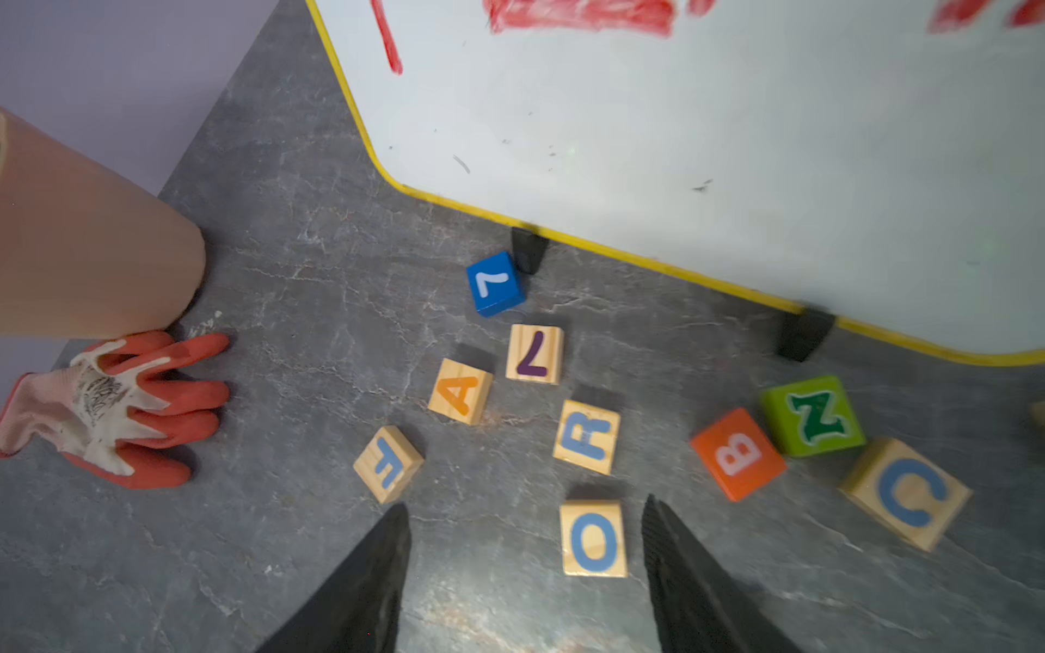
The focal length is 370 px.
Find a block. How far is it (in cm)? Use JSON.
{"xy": [460, 392], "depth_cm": 21.4}
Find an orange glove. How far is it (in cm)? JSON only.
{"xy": [112, 406], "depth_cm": 26.9}
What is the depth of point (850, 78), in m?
0.11
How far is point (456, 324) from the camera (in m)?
0.24
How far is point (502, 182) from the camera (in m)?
0.20
